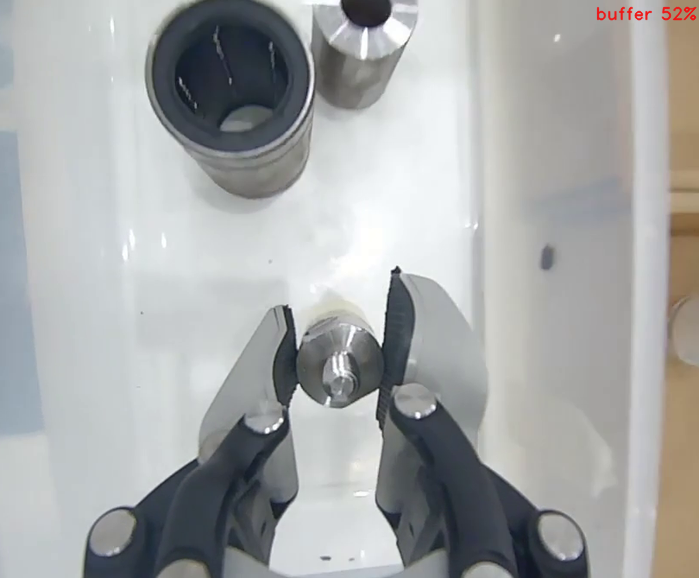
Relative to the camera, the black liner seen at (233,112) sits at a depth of 19.4 cm.
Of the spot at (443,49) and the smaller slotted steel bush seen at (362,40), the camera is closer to the smaller slotted steel bush seen at (362,40).
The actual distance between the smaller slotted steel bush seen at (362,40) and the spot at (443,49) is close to 7.3 cm.
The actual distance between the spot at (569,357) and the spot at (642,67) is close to 9.4 cm.
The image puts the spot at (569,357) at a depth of 14.8 cm.
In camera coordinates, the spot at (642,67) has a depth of 11.2 cm.
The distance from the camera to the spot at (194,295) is 19.8 cm.
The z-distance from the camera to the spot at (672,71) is 21.2 cm.
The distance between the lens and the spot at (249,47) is 14.3 cm.
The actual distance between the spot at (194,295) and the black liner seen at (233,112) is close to 8.7 cm.
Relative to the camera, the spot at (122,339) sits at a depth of 19.5 cm.
